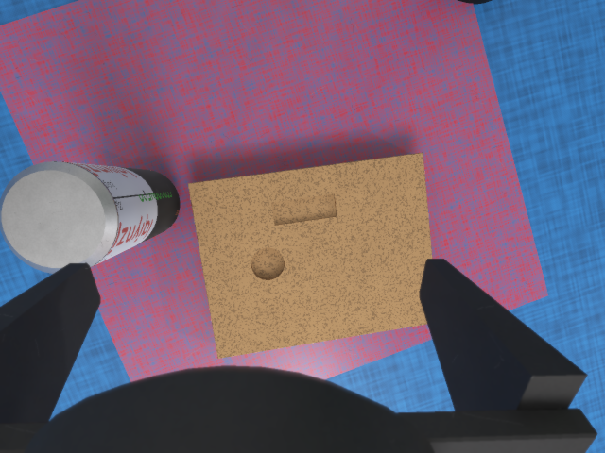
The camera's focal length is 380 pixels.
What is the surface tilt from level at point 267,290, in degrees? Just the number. 0
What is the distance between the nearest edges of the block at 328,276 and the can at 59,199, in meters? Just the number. 0.012
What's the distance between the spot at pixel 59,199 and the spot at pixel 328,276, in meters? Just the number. 0.191
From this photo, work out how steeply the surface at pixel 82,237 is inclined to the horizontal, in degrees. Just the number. 0
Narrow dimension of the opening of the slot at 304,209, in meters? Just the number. 0.018
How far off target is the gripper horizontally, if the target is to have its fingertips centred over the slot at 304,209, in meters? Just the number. 0.032
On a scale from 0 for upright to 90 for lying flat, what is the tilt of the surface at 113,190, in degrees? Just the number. 1
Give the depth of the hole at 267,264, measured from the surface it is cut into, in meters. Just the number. 0.006
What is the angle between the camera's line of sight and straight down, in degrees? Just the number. 9
